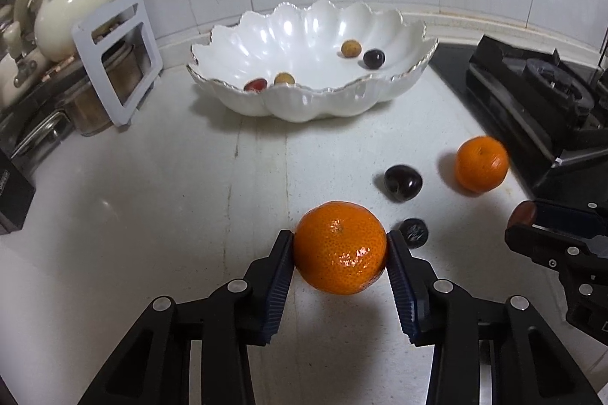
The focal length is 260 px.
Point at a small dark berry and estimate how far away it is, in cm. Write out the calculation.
Location: (413, 232)
Opposite edges: (407, 218), (422, 246)
Span in pixels = sqrt((422 - 407)^2 + (246 - 218)^2) = 32 px
Physical span: about 2.2 cm
Depth = focal length * physical span / span in pixels = 260 * 2.2 / 32 = 17.9 cm
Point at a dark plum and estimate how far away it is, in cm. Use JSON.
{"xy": [403, 180], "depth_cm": 18.7}
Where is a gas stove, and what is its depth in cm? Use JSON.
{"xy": [557, 101], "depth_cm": 23.1}
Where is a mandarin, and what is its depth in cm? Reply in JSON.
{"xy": [341, 248], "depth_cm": 10.5}
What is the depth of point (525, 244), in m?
0.117
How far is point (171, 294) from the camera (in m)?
0.146
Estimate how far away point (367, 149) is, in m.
0.237
